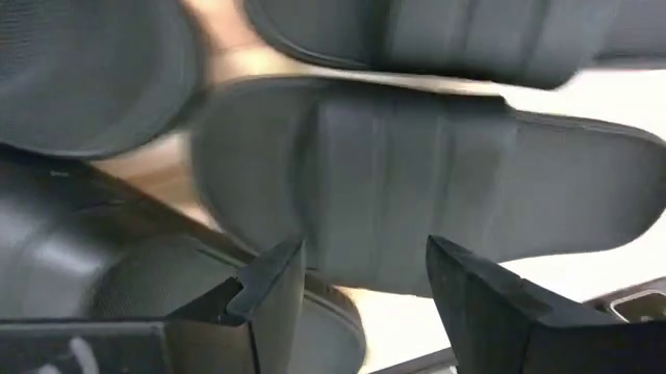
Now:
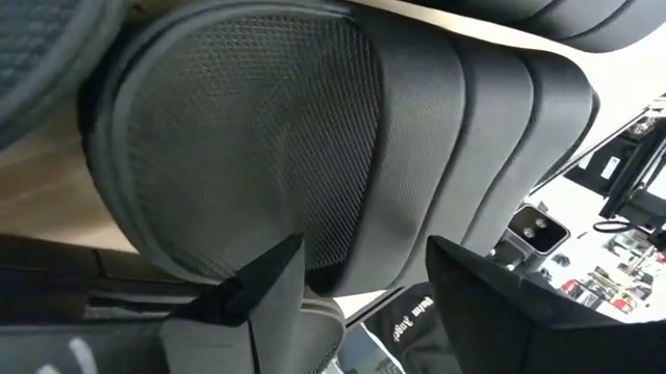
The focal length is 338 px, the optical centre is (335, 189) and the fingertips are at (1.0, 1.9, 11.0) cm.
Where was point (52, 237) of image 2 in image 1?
[171, 207]
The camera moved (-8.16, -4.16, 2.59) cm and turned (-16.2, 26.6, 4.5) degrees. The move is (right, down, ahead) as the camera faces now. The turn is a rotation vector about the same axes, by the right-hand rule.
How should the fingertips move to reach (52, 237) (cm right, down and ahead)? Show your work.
Same point in image 1: (171, 207)
Lens distortion: small
With the camera's turn undone = (171, 207) rotated by (16.2, -26.6, -4.5) degrees = (-116, 121)
Disparity in x = -116 − 52 = -168 px
Pixels from centre = -116 − 335 = -451 px
Depth = (focal length × move right − pixels from centre × move ahead) / disparity = (338 × (-8.16) − (-451) × 2.59) / (-168) = (-2758.08 − (-1168.09)) / (-168) = -1589.99 / (-168) = 9.5 cm
Right of the camera ≈ -8.1 cm
Down from the camera ≈ 1.4 cm
From the fingertips = (right, down, depth) − fingertips = (-8.1, 1.4, 9.5) − (1.0, 1.9, 11.0) = (-9.1, -0.5, -1.5) cm
Between the fingers? no
